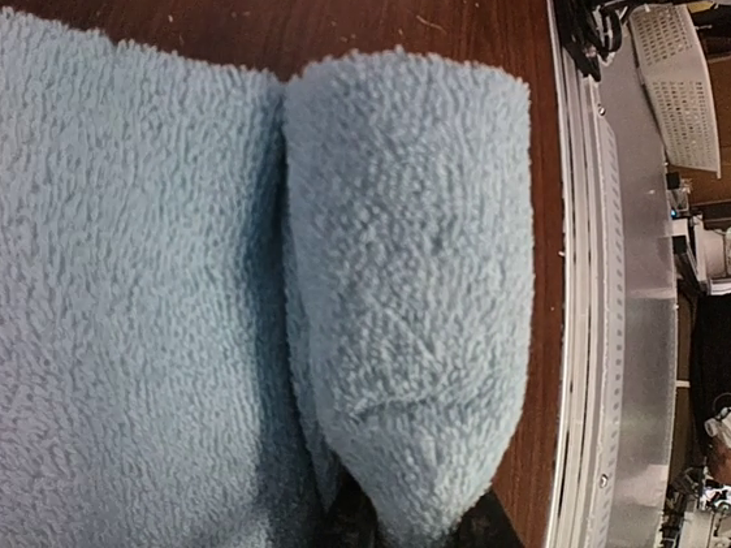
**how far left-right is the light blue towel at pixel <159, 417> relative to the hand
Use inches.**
1.6 inches to the left

